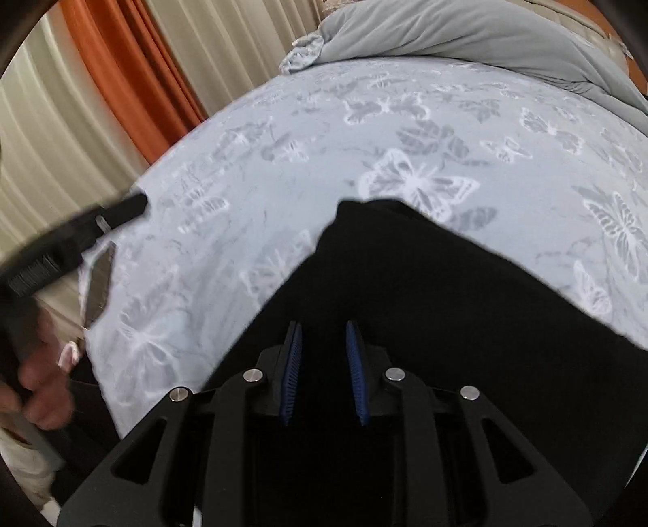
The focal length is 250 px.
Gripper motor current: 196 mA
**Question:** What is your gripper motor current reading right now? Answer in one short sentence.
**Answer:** My gripper motor current reads 196 mA.

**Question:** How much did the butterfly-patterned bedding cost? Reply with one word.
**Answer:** Unknown

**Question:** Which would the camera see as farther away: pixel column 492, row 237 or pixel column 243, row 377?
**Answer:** The farther one is pixel column 492, row 237.

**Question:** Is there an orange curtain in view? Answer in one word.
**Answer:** Yes

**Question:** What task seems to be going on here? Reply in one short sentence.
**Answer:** Black fabric, possibly clothing, seems to be being handled or folded on a bed.

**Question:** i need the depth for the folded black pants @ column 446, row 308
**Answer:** 125 mm.

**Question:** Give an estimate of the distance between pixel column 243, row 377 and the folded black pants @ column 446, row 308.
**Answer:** Straight line: 108 mm.

